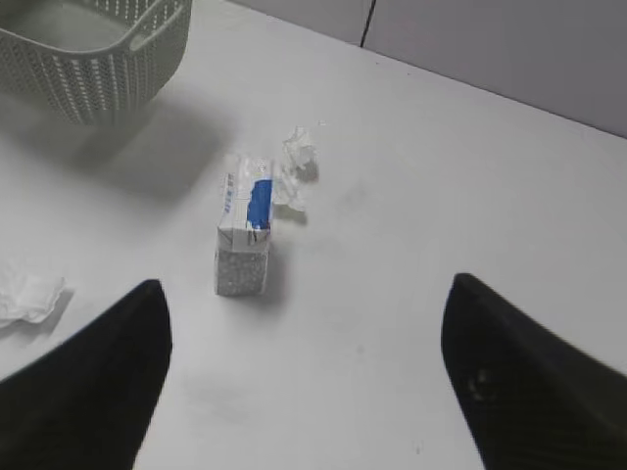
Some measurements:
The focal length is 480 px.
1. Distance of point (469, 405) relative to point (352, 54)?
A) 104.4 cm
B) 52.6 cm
B
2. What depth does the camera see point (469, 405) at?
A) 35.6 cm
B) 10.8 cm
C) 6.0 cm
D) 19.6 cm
B
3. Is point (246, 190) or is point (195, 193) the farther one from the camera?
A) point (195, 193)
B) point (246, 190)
A
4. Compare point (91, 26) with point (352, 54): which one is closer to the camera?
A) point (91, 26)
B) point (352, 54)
A
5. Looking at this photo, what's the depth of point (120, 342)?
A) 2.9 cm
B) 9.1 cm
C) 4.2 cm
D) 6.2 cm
B
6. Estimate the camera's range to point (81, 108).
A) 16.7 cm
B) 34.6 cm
B
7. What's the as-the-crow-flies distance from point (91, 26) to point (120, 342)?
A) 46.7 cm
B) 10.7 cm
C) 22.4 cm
A
